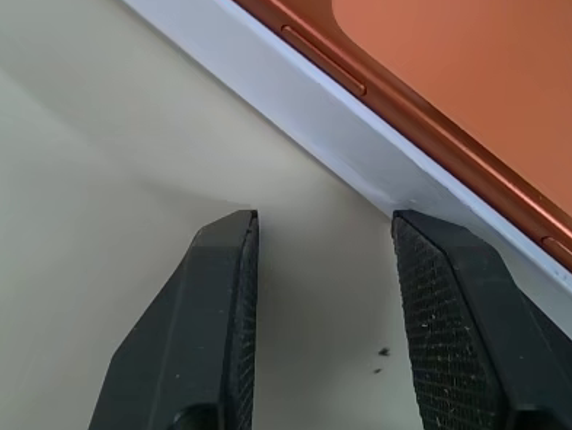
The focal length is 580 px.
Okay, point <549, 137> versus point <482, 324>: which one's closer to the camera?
Point <482, 324>
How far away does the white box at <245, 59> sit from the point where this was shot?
3.8 inches
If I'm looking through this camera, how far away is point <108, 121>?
4.0 inches
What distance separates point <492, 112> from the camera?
3.6 inches
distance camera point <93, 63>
4.1 inches
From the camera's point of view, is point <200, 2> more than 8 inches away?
No
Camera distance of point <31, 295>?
3.6 inches
